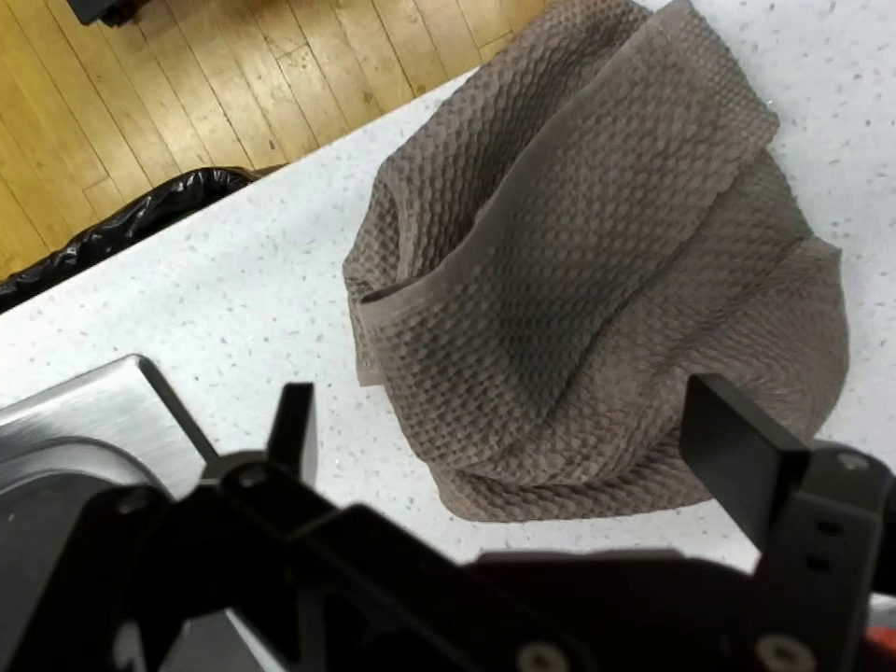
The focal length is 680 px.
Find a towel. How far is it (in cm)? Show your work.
Location: (587, 262)
Edge pixels: (396, 413), (772, 160)
Apparent size = sqrt((772 - 396)^2 + (413 - 160)^2) = 453 px
Actual size: about 16.5 cm
Distance from the camera = focal length * actual size / apparent size = 680 * 16.5 / 453 = 24.8 cm
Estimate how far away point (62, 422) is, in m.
0.327
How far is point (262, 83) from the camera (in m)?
1.084
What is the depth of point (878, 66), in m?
0.252
